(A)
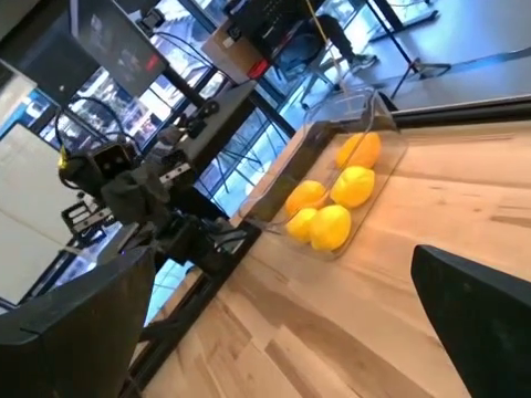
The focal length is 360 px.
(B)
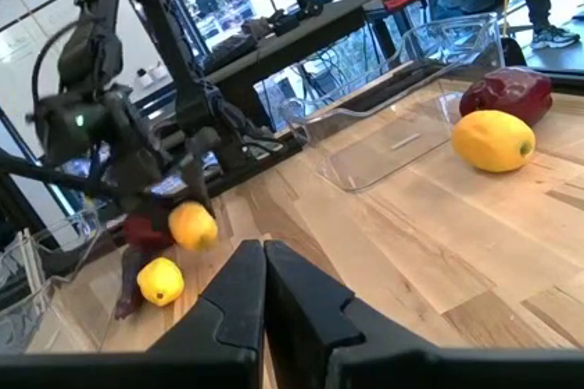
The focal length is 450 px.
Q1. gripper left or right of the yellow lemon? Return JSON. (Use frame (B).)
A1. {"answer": "left"}

